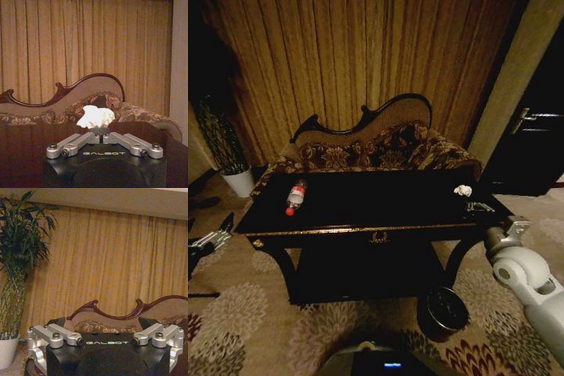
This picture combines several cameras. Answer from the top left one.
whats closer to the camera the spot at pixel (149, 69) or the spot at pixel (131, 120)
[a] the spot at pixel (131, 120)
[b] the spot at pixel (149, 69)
[a] the spot at pixel (131, 120)
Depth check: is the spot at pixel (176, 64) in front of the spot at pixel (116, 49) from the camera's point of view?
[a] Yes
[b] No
[a] Yes
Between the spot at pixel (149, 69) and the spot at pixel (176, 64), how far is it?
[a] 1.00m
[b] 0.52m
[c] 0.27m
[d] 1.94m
[b] 0.52m
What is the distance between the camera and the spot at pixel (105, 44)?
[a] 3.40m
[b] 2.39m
[b] 2.39m
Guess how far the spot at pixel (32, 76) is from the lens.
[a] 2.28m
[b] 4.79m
[a] 2.28m
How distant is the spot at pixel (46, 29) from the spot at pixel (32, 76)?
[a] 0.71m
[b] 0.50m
[a] 0.71m
